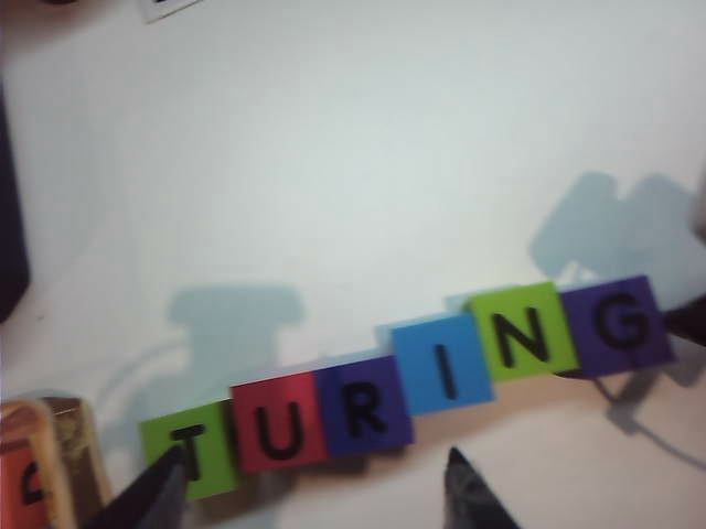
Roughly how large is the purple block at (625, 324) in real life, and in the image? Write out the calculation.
Real size ≈ 4.8 cm
Opposite edges: (574, 338), (660, 316)
Size in pixels = √((660 − 574)² + (338 − 316)²) = 89 px
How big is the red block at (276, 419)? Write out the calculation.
Real size ≈ 4.9 cm
Opposite edges: (270, 379), (284, 465)
Size in pixels = √((284 − 270)² + (465 − 379)²) = 87 px
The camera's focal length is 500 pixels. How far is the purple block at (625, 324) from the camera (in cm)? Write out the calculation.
Distance = focal length × real size ÷ size in pixels = 500 × 4.8 ÷ 89 = 27.0 cm
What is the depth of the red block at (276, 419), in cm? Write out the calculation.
Distance = focal length × real size ÷ size in pixels = 500 × 4.9 ÷ 87 = 28.2 cm
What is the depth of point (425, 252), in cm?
35.1
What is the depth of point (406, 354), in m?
0.291
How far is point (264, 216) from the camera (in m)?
0.369
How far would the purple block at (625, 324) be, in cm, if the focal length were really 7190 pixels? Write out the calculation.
Distance = focal length × real size ÷ size in pixels = 7190 × 4.8 ÷ 89 = 387.8 cm
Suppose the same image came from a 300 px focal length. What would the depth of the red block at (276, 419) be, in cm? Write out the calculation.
Distance = focal length × real size ÷ size in pixels = 300 × 4.9 ÷ 87 = 16.9 cm
